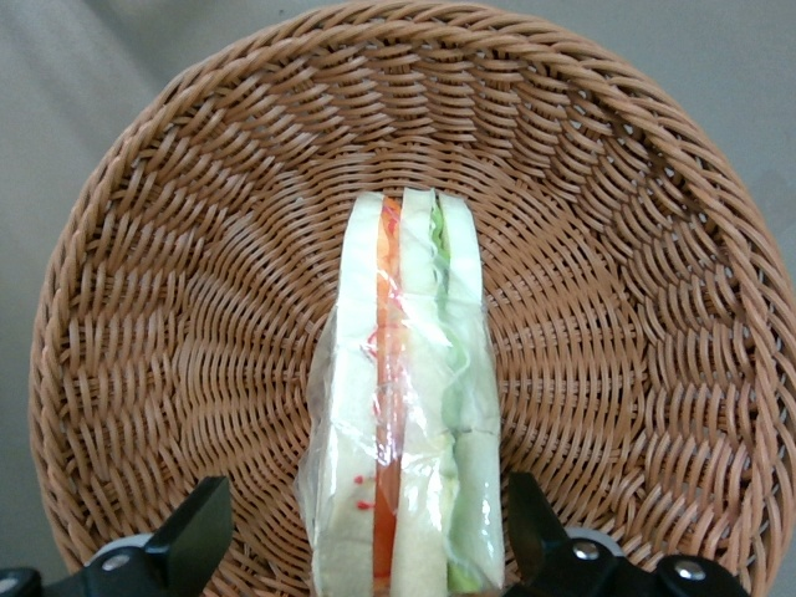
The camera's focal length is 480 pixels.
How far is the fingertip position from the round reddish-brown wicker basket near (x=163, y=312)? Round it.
5 in
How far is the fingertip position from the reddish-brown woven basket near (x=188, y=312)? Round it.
5 in
